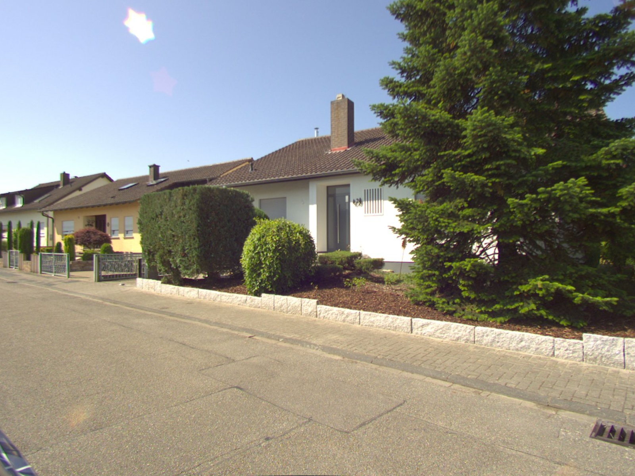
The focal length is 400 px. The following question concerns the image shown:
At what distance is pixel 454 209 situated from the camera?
6.48 metres

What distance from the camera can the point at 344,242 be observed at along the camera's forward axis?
564 inches

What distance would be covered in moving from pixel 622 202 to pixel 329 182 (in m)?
9.38

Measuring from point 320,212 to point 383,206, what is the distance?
259 cm

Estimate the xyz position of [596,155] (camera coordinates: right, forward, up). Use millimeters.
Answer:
(4197, 6104, 1205)

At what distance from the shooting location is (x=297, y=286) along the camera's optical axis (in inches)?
385

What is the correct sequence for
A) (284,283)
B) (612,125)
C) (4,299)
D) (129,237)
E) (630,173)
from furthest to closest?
1. (129,237)
2. (4,299)
3. (284,283)
4. (612,125)
5. (630,173)

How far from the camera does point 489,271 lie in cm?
661

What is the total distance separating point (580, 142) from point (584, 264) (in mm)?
1883

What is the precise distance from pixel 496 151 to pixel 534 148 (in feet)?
1.96

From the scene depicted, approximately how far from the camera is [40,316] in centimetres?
808

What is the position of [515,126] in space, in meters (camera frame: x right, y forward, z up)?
(2.72, 5.54, 1.49)

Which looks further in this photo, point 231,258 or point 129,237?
point 129,237

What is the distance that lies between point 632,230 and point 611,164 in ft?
3.35

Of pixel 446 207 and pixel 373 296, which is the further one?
pixel 373 296

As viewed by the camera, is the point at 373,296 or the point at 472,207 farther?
the point at 373,296

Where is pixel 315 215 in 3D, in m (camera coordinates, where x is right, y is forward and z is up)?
(-0.09, 14.12, 0.76)

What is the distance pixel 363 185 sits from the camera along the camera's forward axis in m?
13.2

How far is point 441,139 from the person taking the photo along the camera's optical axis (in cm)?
664

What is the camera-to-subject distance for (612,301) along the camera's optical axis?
5687 mm

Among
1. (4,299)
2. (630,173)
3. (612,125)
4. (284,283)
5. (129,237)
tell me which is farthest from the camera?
(129,237)

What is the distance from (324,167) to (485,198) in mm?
8092

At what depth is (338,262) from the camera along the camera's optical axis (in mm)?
10653
